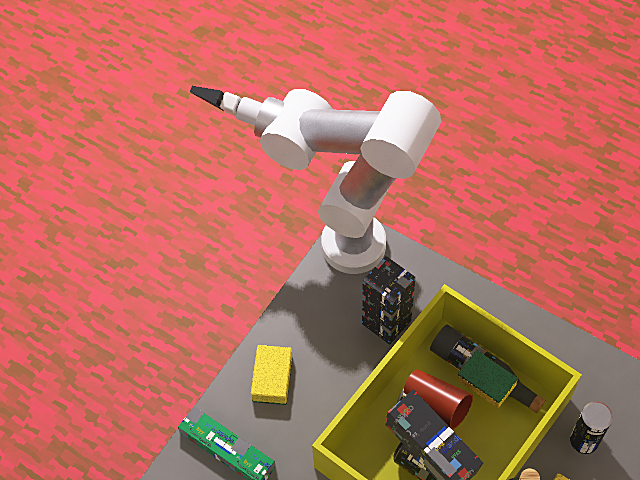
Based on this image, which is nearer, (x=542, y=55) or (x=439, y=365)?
(x=439, y=365)

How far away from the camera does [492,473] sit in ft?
6.645

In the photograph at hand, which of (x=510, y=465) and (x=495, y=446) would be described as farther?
(x=495, y=446)

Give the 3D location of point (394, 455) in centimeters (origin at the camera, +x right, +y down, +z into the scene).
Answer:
(13.4, 38.7, 199.5)

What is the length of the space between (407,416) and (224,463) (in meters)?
0.372

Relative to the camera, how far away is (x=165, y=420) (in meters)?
2.741

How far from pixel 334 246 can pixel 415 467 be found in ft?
1.610

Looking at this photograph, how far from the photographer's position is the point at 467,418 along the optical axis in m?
2.079

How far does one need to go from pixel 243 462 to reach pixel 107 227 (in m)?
1.183

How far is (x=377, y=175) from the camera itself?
192.9 cm

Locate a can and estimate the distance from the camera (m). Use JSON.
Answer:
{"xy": [591, 427], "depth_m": 1.931}

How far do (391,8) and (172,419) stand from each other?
1.436 meters

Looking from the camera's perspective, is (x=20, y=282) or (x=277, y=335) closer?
(x=277, y=335)

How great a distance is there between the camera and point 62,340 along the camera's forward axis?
285.6cm

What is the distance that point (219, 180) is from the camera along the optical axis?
10.130 ft

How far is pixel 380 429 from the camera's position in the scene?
6.801 feet

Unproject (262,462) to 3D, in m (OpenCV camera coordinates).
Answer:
(-0.104, 0.403, 2.013)

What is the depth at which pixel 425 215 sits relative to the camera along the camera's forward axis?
301.4 cm
